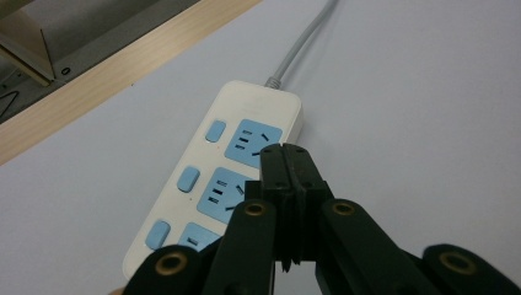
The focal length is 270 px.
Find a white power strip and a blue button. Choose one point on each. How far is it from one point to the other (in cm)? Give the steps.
White power strip: pixel (252, 119), depth ≈ 20.5 cm
Blue button: pixel (160, 230), depth ≈ 17.8 cm
Gap in the image plane ≈ 9.8 cm
Depth gap = 20.5 - 17.8 = 2.7 cm
Straight-line distance = √(gap in the image plane² + depth gap²) = √(9.8² + 2.7²) = 10.2 cm
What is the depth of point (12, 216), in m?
0.25
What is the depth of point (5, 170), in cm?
27.4
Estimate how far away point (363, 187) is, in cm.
19.8
